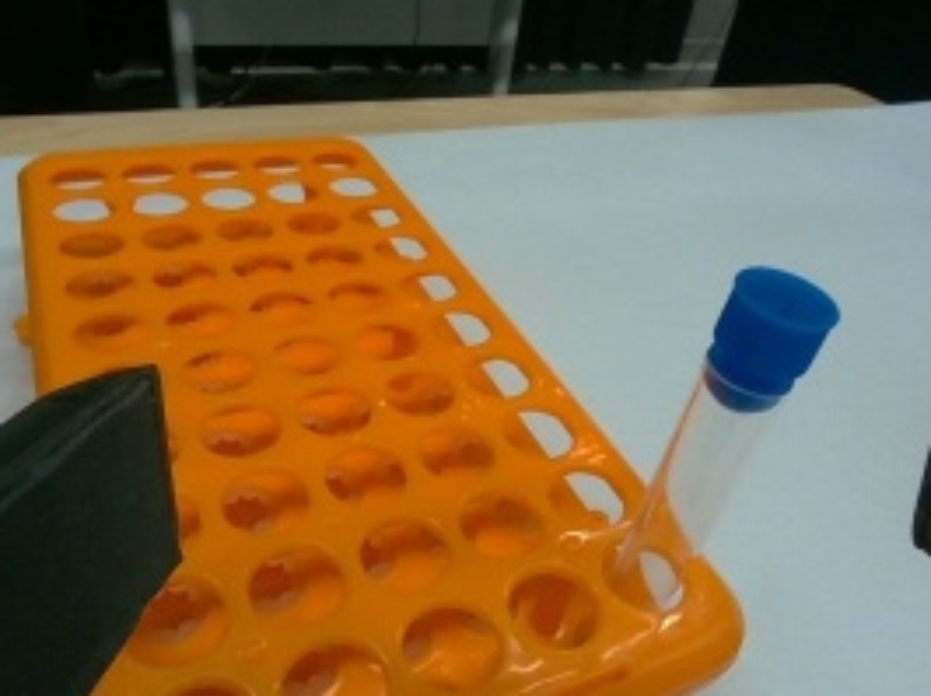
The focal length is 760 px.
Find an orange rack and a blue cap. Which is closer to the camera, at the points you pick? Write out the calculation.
Orange rack: pixel (393, 638), depth ≈ 14.1 cm
Blue cap: pixel (778, 316), depth ≈ 11.2 cm
Depths: 11.2 < 14.1
Answer: blue cap
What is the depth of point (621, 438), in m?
0.264
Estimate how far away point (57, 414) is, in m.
0.073
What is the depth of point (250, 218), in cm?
25.0
